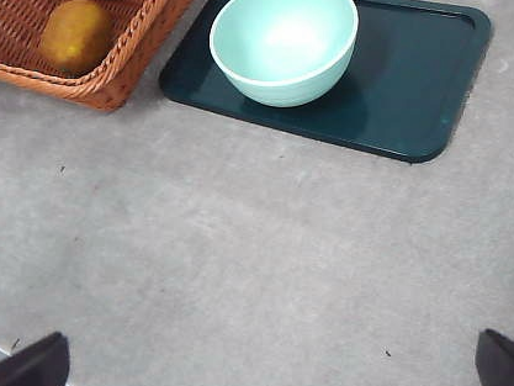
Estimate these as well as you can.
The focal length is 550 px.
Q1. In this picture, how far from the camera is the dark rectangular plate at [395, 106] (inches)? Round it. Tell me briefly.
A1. Around 18 inches.

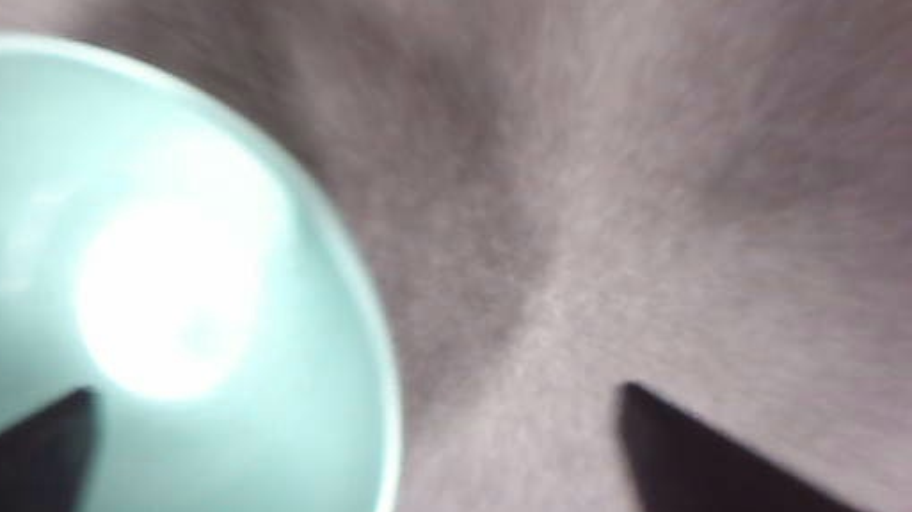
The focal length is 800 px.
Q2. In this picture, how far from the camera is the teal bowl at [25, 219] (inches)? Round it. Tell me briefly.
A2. Around 7 inches.

